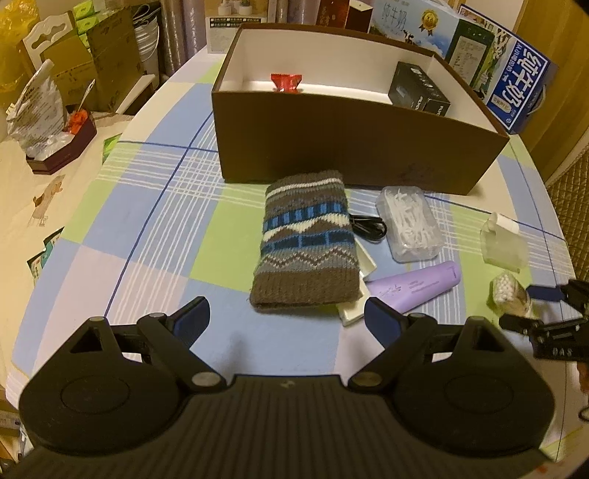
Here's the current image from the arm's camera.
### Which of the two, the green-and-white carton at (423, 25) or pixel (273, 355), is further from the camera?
The green-and-white carton at (423, 25).

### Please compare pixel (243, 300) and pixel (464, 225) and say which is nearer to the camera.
Pixel (243, 300).

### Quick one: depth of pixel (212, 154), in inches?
Around 13 inches.

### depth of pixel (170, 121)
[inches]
Around 15 inches.

